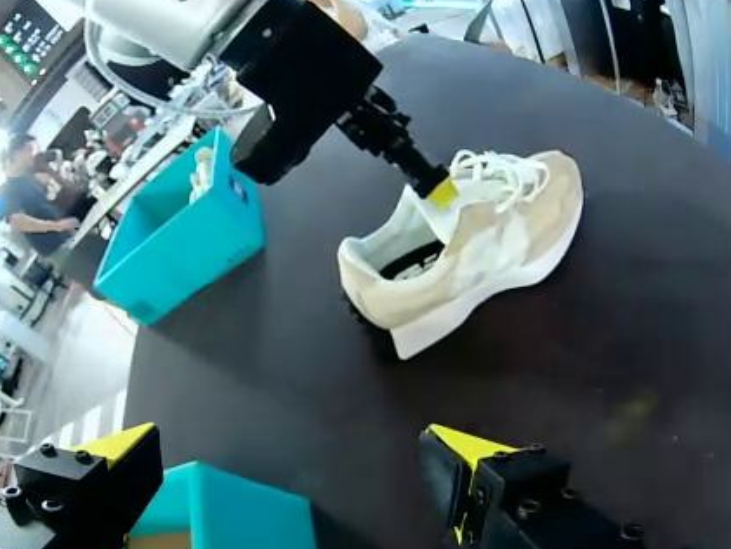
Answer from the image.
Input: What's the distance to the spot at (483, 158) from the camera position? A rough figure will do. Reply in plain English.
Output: 33 cm or so.
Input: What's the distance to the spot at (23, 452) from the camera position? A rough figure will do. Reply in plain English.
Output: Close to 204 cm.
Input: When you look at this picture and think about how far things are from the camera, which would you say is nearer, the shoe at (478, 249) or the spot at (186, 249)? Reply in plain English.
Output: The shoe at (478, 249) is in front.
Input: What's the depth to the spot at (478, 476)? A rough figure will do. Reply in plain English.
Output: About 8 cm.
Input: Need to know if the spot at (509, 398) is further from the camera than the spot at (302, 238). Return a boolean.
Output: false
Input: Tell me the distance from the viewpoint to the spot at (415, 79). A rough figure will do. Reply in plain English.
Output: The spot at (415, 79) sits about 76 cm away.
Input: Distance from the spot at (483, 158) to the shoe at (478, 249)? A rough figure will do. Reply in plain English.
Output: Roughly 10 cm in a straight line.
